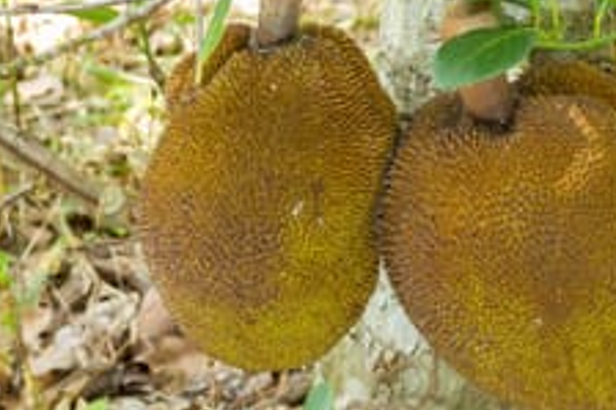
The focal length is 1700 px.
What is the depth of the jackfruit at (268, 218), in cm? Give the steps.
Endpoints: (244, 26), (246, 370)
Actual span ≈ 24.1 cm
Span in the image = sqrt((246 - 244)^2 + (370 - 26)^2) = 344 px
Distance = focal length * actual span / span in the image = 1700 * 24.1 / 344 = 119.1 cm
